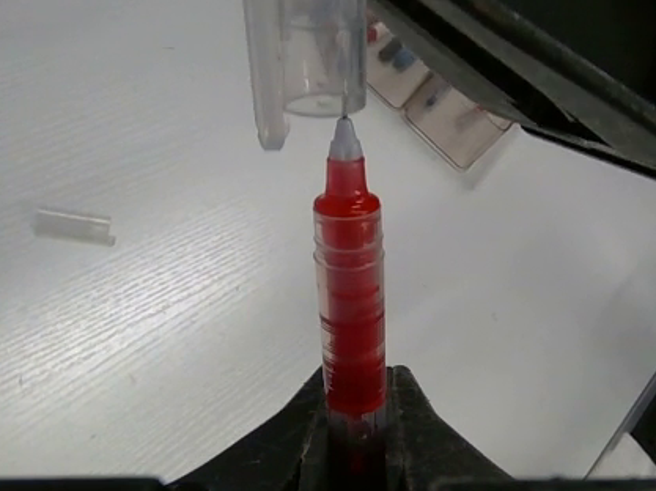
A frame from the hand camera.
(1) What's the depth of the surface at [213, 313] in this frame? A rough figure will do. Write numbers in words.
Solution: three hundred ninety millimetres
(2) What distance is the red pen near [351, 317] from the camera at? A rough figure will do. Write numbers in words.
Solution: ninety-one millimetres
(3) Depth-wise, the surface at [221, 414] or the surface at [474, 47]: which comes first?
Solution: the surface at [474, 47]
